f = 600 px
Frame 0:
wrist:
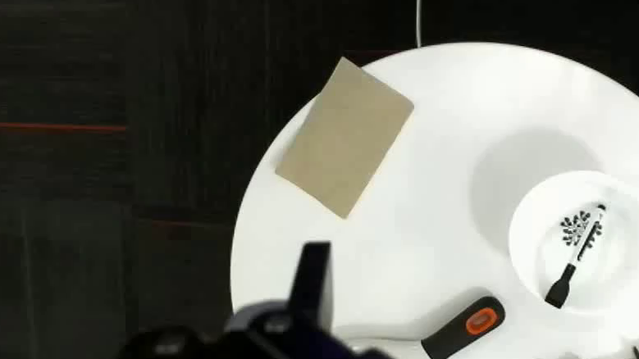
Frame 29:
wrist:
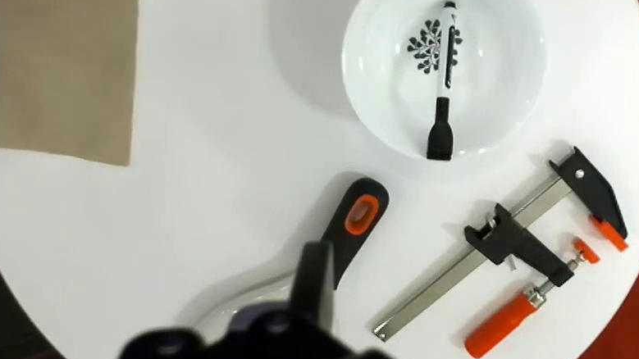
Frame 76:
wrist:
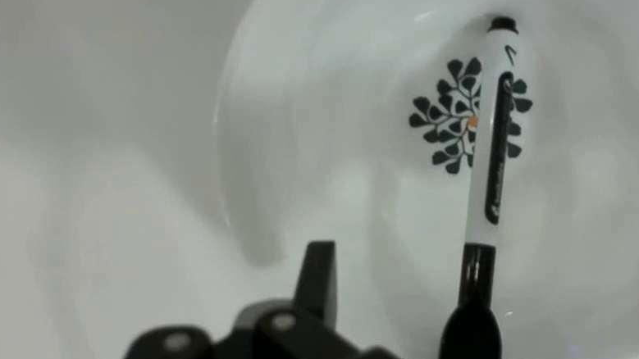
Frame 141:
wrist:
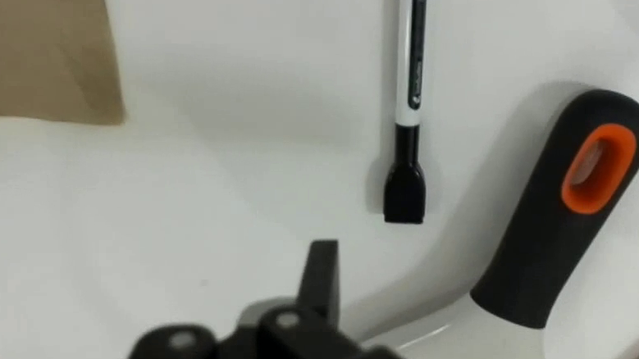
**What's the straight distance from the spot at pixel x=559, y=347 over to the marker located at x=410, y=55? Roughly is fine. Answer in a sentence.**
The segment joining the spot at pixel x=559, y=347 and the marker located at x=410, y=55 has a length of 17 centimeters.

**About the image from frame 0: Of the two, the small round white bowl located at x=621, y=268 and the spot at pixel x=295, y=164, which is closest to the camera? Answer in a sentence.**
When the small round white bowl located at x=621, y=268 and the spot at pixel x=295, y=164 are compared by distance to the camera, the closer is the small round white bowl located at x=621, y=268.

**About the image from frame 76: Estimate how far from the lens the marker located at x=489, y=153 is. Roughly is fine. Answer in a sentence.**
In camera coordinates, the marker located at x=489, y=153 has a depth of 19 centimeters.

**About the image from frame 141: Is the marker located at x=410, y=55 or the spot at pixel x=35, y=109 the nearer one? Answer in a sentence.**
Of the marker located at x=410, y=55 and the spot at pixel x=35, y=109, the one in front from the camera's view is the marker located at x=410, y=55.

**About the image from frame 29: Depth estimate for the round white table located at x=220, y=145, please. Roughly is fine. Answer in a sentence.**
From the lens, the round white table located at x=220, y=145 is about 51 centimeters away.

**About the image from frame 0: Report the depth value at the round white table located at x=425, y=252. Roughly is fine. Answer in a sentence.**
The distance from the camera to the round white table located at x=425, y=252 is 70 centimeters.

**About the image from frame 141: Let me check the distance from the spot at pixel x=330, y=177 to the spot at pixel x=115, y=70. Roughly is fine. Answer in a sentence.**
The distance from the spot at pixel x=330, y=177 to the spot at pixel x=115, y=70 is 10 centimeters.

